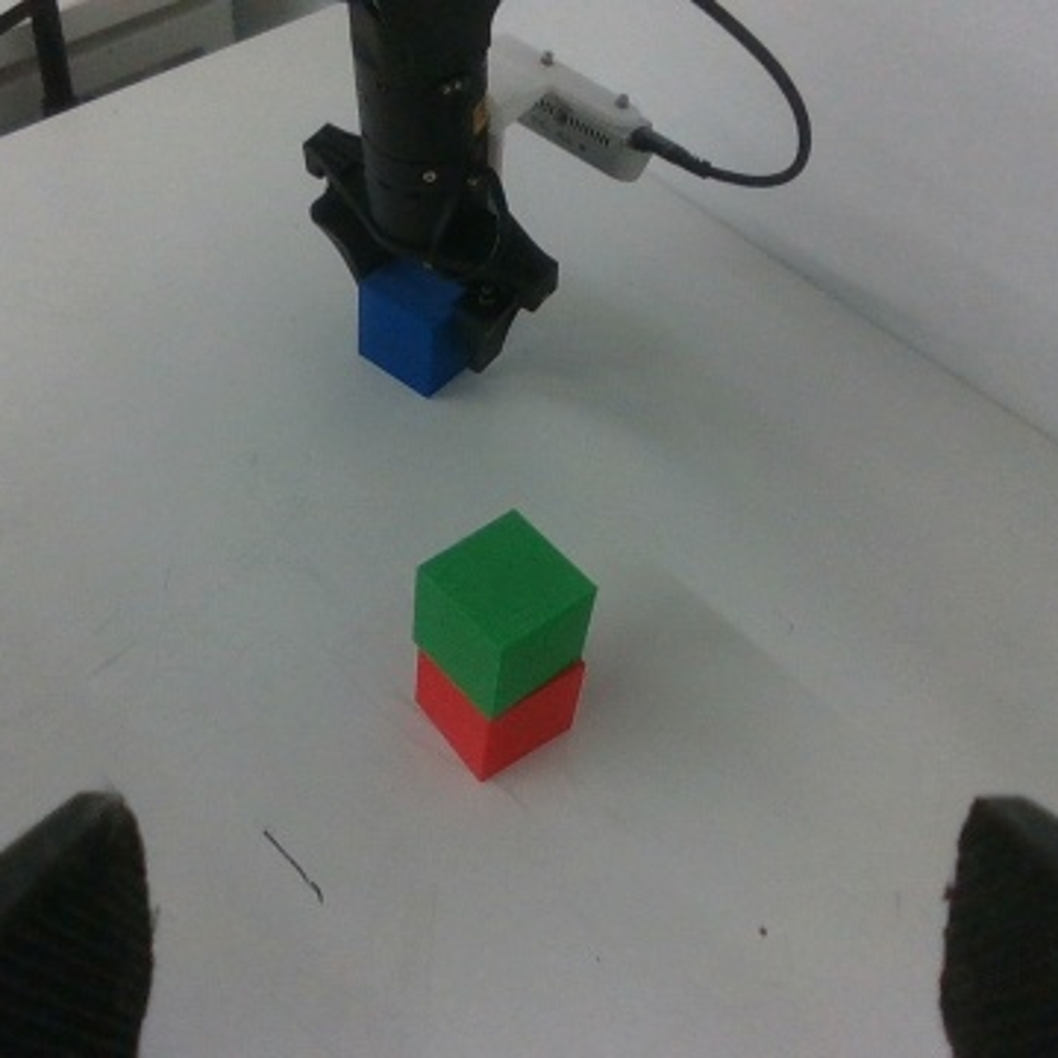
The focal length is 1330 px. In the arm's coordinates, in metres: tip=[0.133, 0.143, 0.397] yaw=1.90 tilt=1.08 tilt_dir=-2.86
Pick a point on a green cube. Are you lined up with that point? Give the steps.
Green cube: pixel (501, 592)
Spot straight below the gripper: below the image
Gap right in the image: about 0.022 m
Gap up in the image: about 0.258 m
Image right, in the arm's axes = (cos(yaw), sin(yaw)) = (cos(1.90), sin(1.90)) = (-0.323, 0.946)
Image up, in the arm's axes = (-sin(yaw), cos(yaw)) = (-0.946, -0.323)
Move = gap right * image right + gap up * image up = 0.022 * (-0.323, 0.946) + 0.258 * (-0.946, -0.323) = (-0.251, -0.063) m
Goal = tip + move = (0.133, 0.143) + (-0.251, -0.063) = (-0.118, 0.080) m
Distance to move = sqrt((-0.251)^2 + (-0.063)^2) = 0.259 m
Lined up (within 0.02 m)? 0.259 >= 0.02, so no
